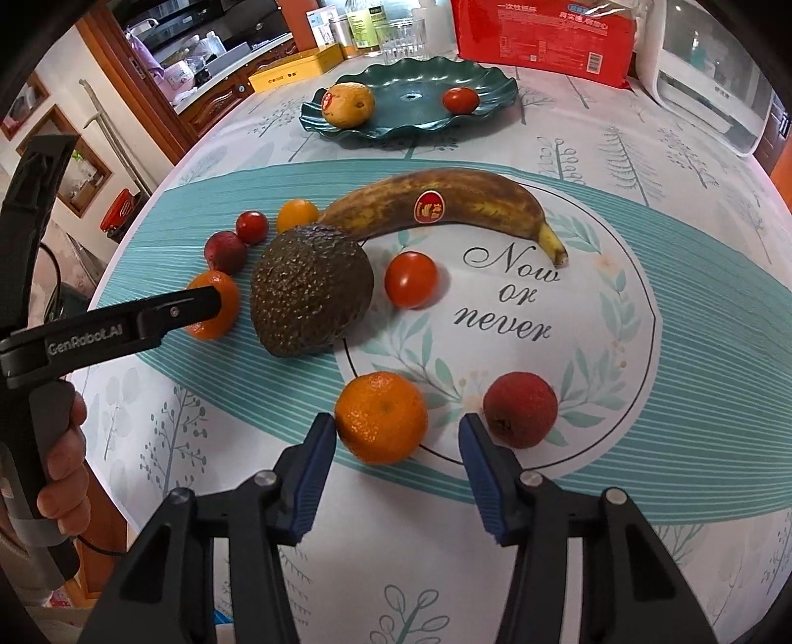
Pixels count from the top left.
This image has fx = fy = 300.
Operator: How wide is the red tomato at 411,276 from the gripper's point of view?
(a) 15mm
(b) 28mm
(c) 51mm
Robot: b
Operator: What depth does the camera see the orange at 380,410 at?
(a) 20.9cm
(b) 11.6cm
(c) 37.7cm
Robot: b
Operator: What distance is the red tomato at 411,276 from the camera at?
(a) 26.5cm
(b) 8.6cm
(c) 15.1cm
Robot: c
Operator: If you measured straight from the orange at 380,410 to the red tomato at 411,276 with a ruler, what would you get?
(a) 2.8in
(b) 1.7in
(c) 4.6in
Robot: a
